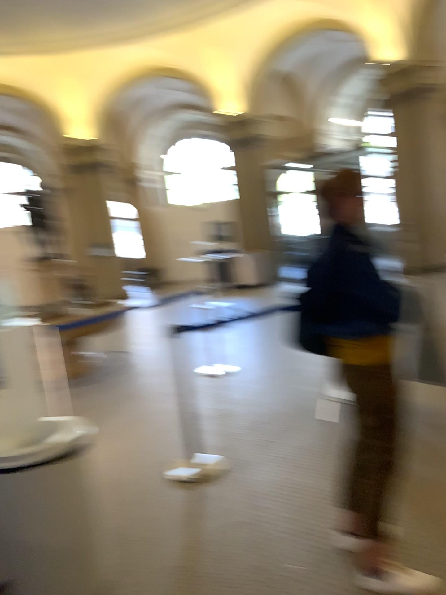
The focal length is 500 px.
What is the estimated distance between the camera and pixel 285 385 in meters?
4.71

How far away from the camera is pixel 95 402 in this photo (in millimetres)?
4805

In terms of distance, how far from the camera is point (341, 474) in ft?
7.38

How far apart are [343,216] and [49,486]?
63.5 inches

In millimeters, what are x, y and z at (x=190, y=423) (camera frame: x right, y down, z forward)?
(-272, 1034, 4043)

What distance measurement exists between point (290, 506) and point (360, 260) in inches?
57.8

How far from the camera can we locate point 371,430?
1917 mm

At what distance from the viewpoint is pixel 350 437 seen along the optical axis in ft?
6.99

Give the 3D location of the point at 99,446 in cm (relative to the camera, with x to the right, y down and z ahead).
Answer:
(-93, 113, 374)

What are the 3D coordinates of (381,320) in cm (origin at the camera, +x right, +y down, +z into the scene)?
(59, 9, 188)

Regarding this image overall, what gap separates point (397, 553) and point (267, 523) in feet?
2.04

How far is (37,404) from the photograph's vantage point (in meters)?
2.56

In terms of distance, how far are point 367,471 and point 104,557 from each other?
133 cm

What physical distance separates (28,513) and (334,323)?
4.75ft

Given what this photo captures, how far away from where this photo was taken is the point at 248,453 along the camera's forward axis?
3.33 metres

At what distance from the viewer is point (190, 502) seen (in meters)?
2.81

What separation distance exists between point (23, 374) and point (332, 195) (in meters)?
1.75

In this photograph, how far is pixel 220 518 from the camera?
2604 mm
